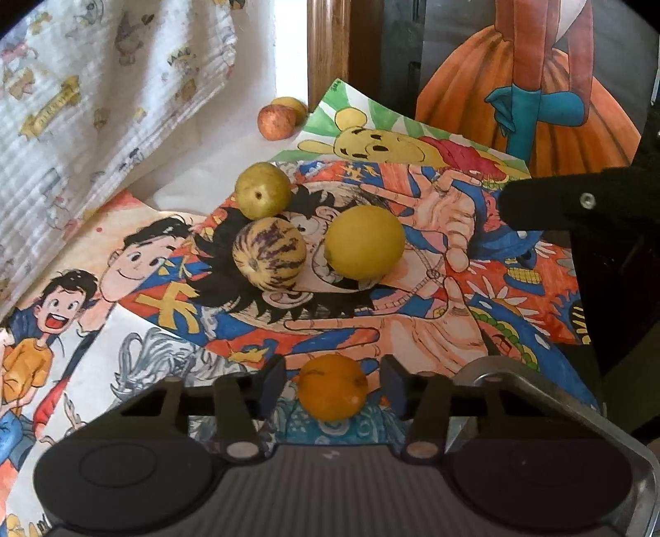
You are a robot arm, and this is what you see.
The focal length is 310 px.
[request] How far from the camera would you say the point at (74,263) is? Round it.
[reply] about 0.23 meters
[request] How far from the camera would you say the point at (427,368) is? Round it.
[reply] about 0.18 meters
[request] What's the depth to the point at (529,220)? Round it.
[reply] about 0.09 meters
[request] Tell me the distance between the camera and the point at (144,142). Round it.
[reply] about 0.27 meters
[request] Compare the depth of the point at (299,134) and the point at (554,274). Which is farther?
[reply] the point at (299,134)
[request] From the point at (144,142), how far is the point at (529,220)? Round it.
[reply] about 0.36 meters
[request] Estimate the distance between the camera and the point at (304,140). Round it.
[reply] about 0.44 meters
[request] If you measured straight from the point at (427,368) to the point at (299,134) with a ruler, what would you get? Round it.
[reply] about 0.41 meters
